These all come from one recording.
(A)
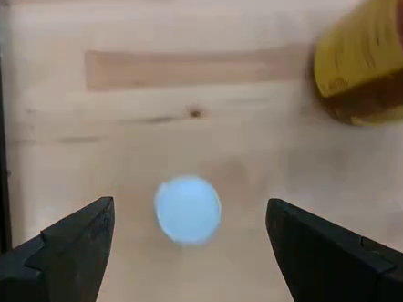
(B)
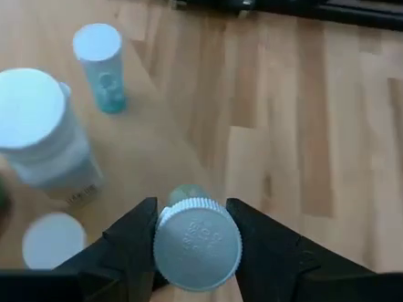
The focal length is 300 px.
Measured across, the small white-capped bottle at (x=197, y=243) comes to 3 centimeters.
